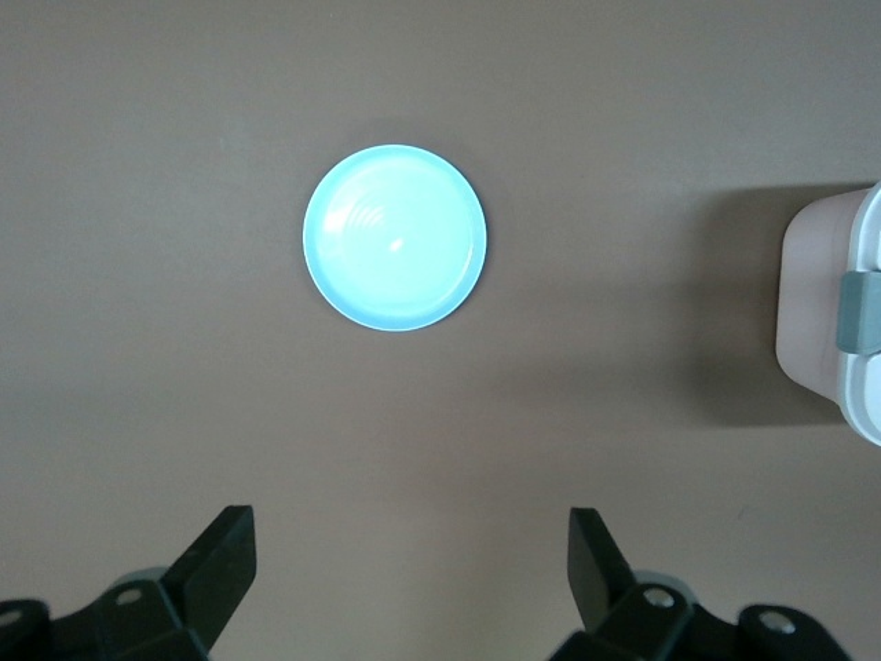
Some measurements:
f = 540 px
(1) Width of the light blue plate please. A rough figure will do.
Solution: ~19 cm
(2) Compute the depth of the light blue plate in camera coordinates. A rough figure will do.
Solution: ~55 cm
